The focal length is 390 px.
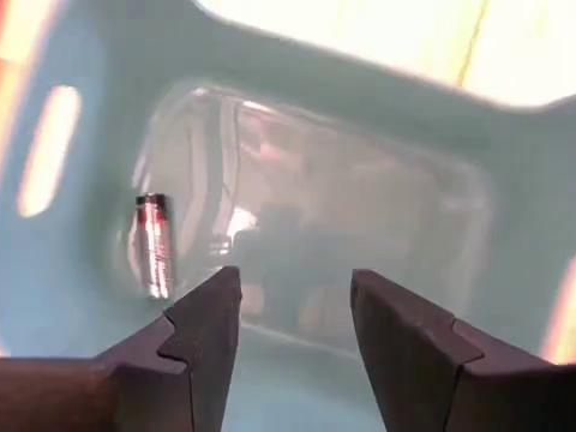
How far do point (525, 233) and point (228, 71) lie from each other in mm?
170

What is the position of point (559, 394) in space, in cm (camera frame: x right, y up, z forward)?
(2.9, -1.9, 4.2)

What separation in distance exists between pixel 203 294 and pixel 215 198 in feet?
0.36

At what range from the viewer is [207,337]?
6.7 cm

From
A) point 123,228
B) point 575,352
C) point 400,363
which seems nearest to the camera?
point 400,363

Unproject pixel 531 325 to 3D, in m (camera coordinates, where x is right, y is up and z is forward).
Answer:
(0.123, -0.056, 0.202)

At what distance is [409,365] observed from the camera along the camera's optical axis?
0.07 meters

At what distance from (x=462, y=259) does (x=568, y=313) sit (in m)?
0.06

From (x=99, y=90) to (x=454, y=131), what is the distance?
179 mm

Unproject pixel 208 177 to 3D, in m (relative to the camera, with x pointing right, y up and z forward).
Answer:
(-0.039, 0.019, 0.189)

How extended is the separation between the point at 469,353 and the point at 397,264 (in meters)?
0.14

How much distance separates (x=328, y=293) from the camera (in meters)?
0.20

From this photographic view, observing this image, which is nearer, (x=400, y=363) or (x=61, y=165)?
(x=400, y=363)

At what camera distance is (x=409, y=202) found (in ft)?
0.65

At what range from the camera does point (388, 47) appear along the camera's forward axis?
0.650 feet

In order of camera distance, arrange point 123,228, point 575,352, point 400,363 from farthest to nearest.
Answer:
point 575,352, point 123,228, point 400,363

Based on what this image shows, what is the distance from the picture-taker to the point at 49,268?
0.19m

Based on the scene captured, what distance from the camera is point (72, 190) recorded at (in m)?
0.18

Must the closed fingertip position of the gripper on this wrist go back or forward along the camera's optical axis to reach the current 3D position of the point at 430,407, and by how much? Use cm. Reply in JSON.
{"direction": "back", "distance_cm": 4.2}

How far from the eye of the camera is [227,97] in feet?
0.63

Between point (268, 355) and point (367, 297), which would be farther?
point (268, 355)

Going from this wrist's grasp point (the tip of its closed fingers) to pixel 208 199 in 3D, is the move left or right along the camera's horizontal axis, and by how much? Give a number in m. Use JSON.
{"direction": "left", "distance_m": 0.042}

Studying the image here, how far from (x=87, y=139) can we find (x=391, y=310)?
6.77 inches

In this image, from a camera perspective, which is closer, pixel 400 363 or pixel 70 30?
pixel 400 363

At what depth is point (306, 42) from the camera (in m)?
0.20

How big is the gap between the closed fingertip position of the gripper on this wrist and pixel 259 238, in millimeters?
84

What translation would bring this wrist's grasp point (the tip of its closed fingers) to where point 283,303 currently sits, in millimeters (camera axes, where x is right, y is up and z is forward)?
(-6, -23, 84)
